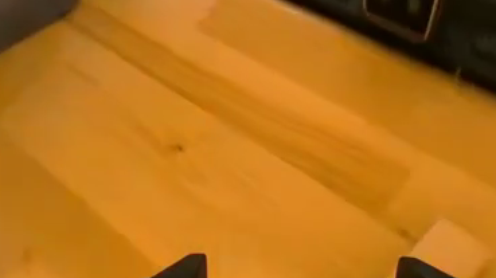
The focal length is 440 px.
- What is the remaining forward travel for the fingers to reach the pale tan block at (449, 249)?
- 11 centimeters.
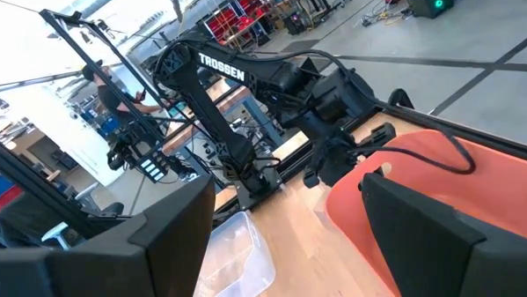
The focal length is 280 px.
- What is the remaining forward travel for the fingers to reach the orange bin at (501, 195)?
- 20 centimeters.
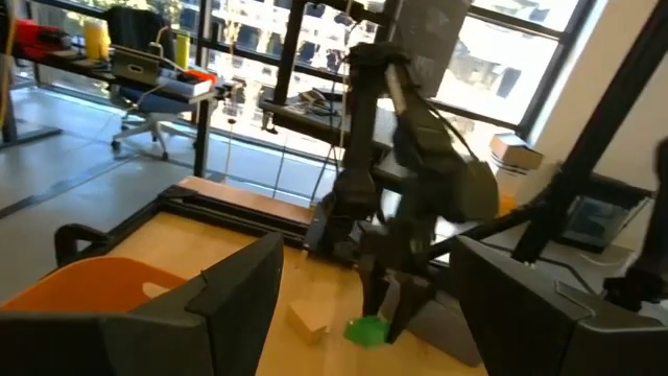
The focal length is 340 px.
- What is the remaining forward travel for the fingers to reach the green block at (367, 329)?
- 24 centimeters.
